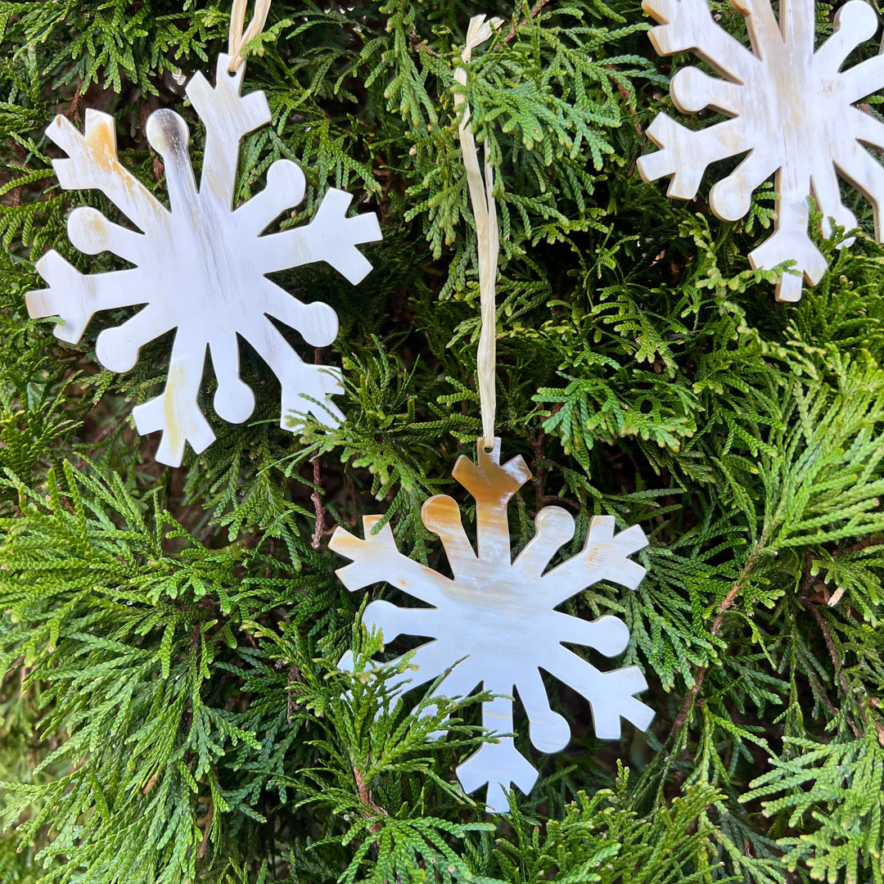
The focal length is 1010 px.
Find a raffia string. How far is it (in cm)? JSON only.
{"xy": [483, 234], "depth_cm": 23.3}
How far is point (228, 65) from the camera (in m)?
0.243
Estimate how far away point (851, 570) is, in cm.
24.3
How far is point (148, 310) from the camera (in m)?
0.247
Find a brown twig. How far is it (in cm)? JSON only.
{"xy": [714, 633], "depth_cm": 24.8}
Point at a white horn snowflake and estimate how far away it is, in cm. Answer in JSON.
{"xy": [200, 263], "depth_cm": 24.6}
